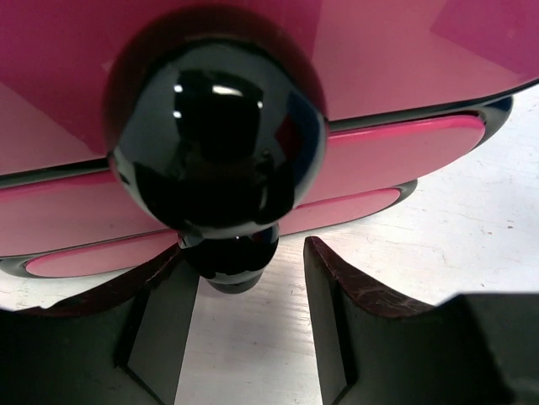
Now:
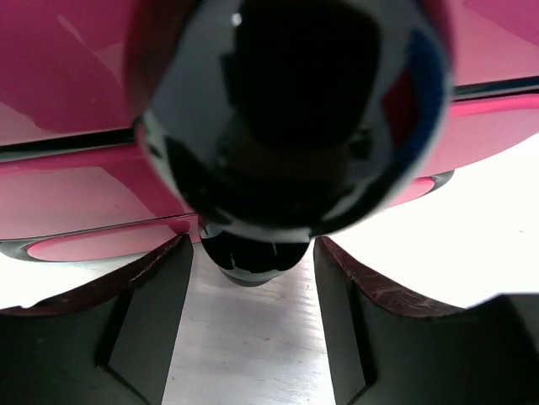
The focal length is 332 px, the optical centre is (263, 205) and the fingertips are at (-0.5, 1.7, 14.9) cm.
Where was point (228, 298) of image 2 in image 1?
[217, 306]
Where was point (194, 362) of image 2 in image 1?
[187, 367]
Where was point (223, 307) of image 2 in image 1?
[212, 314]
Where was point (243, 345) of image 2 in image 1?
[232, 350]
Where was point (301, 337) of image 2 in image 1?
[286, 340]
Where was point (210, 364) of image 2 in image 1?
[200, 369]
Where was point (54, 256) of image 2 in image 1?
[51, 272]
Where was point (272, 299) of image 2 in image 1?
[258, 305]
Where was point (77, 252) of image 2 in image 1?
[72, 268]
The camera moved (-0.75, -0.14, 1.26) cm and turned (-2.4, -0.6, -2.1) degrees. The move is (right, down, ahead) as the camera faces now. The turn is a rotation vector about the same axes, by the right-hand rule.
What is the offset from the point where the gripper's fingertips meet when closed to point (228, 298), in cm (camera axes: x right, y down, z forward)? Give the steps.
Match in image 1: (217, 306)
Lens distortion: small, but the shift is too small to rely on once the turn is undone
Depth ≈ 17.2 cm
Right of the camera = (x − centre x) × depth / focal length = (228 − 263) × 17.2 / 332 = -1.8 cm
Down from the camera = (y − centre y) × depth / focal length = (298 − 205) × 17.2 / 332 = 4.8 cm
From the fingertips = (right, down, depth) − fingertips = (-1.8, 4.8, 17.2) − (-0.5, 1.7, 14.9) = (-1.3, 3.1, 2.3) cm
Between the fingers? no
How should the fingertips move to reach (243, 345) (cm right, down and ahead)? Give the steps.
Match in image 1: (232, 350)
Lens distortion: small
Corrected for the turn = (232, 350) rotated by (2.4, 0.6, 2.1) degrees = (231, 332)
Parallax in y = 332 − 345 = -13 px
Pixels from centre = 332 − 205 = 127 px
Depth = (focal length × move down − pixels from centre × move ahead) / parallax = (332 × (-0.14) − 127 × 1.26) / (-13) = (-46.48 − 160.02) / (-13) = -206.5 / (-13) = 15.9 cm
Right of the camera = (x − centre x) × depth / focal length = (243 − 263) × 15.9 / 332 = -1.0 cm
Down from the camera = (y − centre y) × depth / focal length = (345 − 205) × 15.9 / 332 = 6.7 cm
From the fingertips = (right, down, depth) − fingertips = (-1.0, 6.7, 15.9) − (-0.5, 1.7, 14.9) = (-0.5, 5.0, 1.0) cm
Between the fingers? no
